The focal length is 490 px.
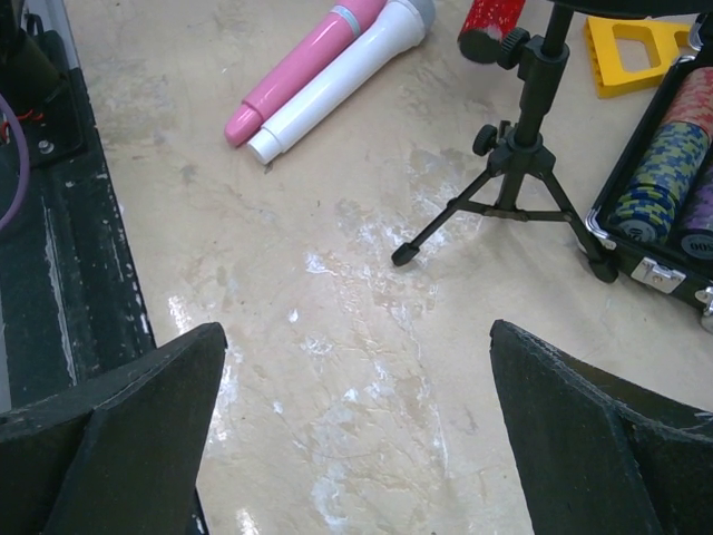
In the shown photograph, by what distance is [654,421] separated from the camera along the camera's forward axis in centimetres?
7.2

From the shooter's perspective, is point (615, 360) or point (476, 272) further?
point (476, 272)

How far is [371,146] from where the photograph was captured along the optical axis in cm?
44.6

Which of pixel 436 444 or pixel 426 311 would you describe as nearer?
pixel 436 444

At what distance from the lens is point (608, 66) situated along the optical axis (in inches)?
17.34

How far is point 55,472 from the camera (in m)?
0.069

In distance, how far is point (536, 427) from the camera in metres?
0.109

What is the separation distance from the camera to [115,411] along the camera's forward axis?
0.084 m

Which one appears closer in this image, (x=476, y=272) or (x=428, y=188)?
(x=476, y=272)

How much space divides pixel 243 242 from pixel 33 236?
0.193m

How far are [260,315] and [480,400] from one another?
17.7 cm

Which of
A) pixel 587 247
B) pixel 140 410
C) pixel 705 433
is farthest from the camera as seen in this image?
pixel 587 247

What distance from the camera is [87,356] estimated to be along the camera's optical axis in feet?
1.234

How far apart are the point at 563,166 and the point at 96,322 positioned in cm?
41.1

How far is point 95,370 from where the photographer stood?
1.217 feet

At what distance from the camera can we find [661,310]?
1.145 feet

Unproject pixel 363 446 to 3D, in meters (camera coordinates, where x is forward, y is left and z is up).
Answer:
(0.329, -0.005, -0.122)

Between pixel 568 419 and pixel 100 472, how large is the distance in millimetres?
84

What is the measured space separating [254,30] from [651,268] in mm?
460

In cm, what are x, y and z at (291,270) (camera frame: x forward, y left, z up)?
(39.7, 5.3, -0.2)

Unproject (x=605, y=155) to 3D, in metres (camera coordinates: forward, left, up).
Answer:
(0.415, -0.215, 0.097)

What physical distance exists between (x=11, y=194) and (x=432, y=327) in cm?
41.2

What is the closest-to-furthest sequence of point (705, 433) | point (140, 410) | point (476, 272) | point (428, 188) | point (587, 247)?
point (705, 433) < point (140, 410) < point (587, 247) < point (476, 272) < point (428, 188)
